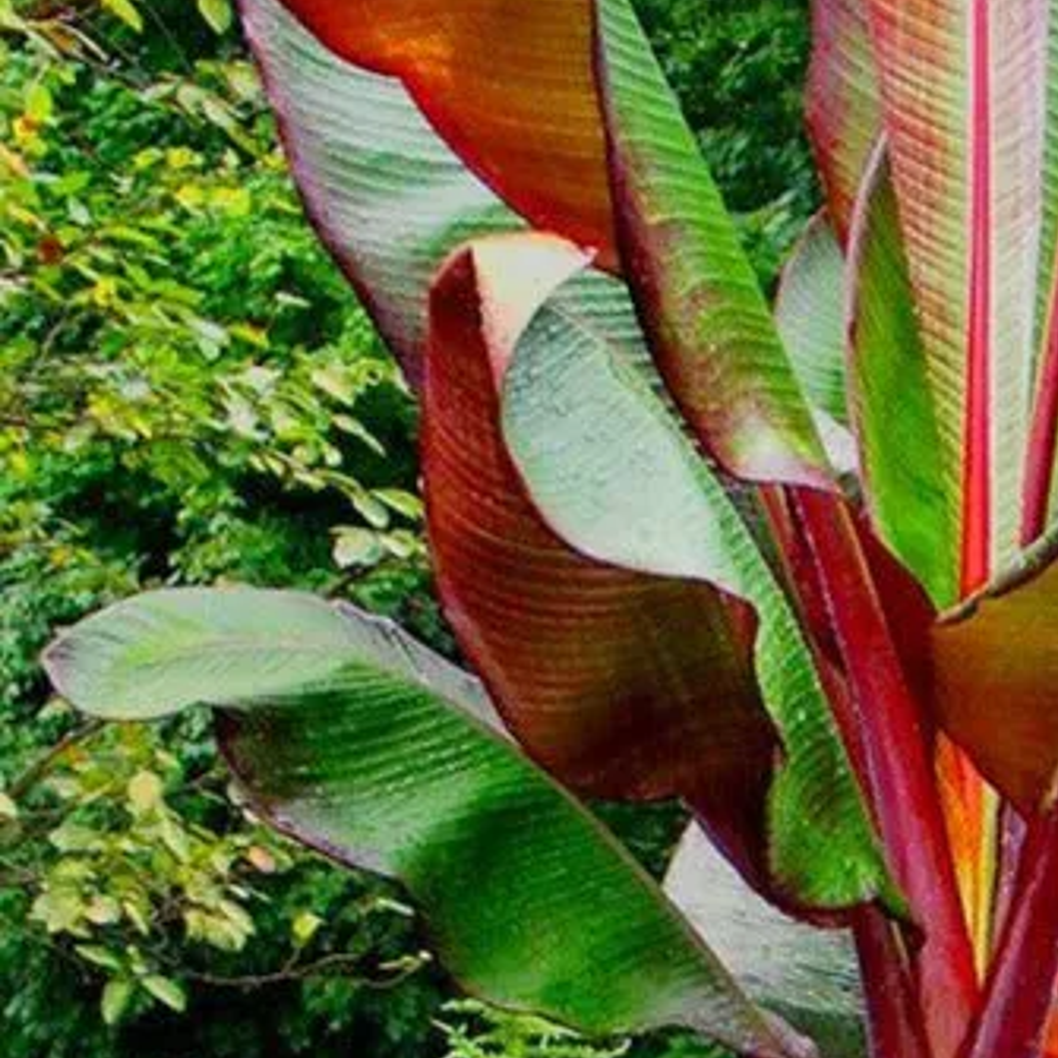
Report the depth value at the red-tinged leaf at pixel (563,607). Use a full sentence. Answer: The camera sees the red-tinged leaf at pixel (563,607) at a depth of 2.28 m.
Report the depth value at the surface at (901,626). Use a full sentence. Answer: The camera sees the surface at (901,626) at a depth of 2.45 m.
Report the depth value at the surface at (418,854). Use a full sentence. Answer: The camera sees the surface at (418,854) at a depth of 2.41 m.
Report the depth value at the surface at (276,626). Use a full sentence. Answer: The camera sees the surface at (276,626) at a depth of 2.48 m.
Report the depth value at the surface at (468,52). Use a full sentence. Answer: The camera sees the surface at (468,52) at a depth of 2.30 m.
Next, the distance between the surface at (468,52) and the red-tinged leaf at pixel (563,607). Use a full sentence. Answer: Measured point to point, the surface at (468,52) and the red-tinged leaf at pixel (563,607) are 0.34 m apart.
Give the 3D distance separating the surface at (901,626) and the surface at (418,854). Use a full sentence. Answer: The segment joining the surface at (901,626) and the surface at (418,854) has a length of 0.34 m.
